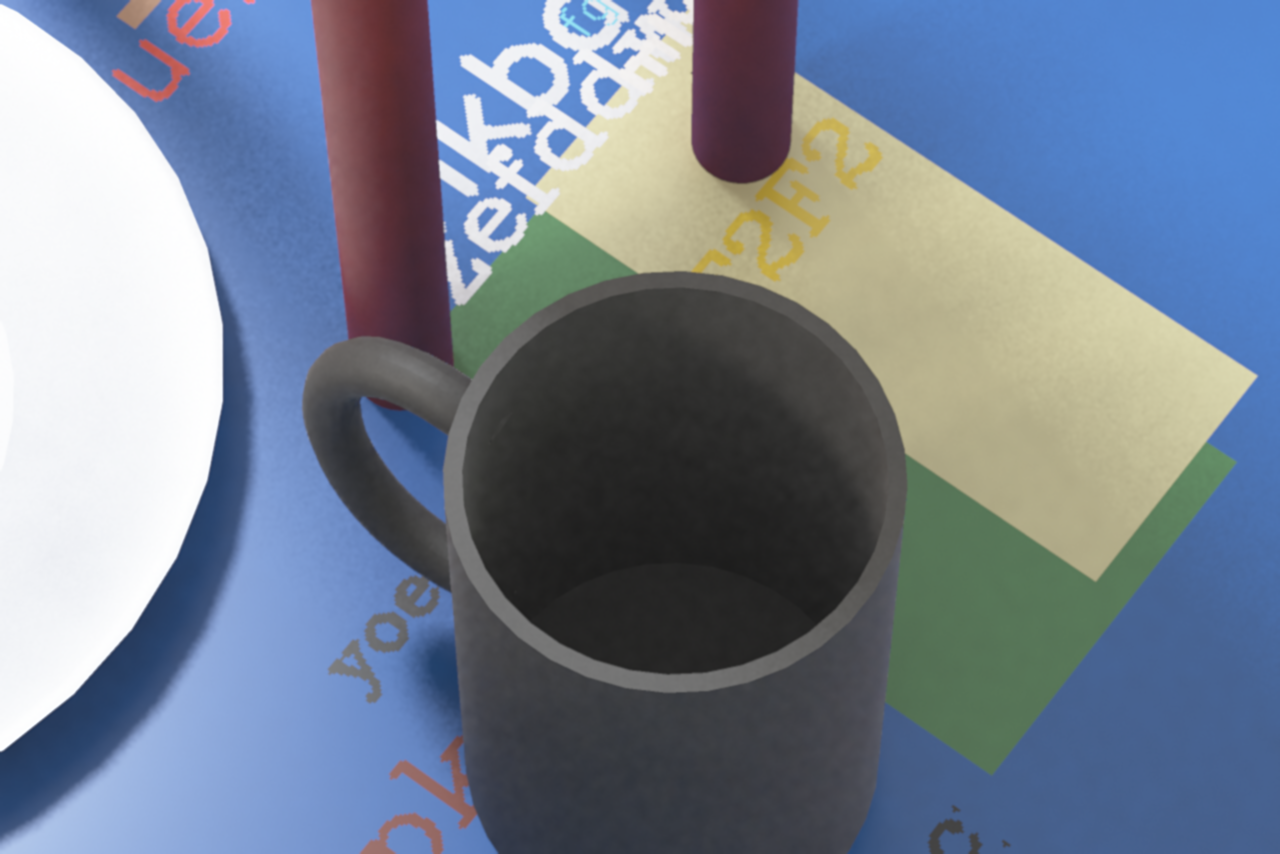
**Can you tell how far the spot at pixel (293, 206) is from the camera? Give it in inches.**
roughly 39.8 in

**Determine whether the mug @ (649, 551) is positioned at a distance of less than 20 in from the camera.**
no

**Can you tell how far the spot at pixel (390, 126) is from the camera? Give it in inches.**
roughly 35.2 in

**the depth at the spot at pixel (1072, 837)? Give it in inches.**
roughly 37.7 in

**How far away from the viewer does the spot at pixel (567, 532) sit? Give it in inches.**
roughly 37.4 in

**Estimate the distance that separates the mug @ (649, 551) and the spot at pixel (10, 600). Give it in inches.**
roughly 4.5 in

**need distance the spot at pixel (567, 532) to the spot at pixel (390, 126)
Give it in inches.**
roughly 3.6 in

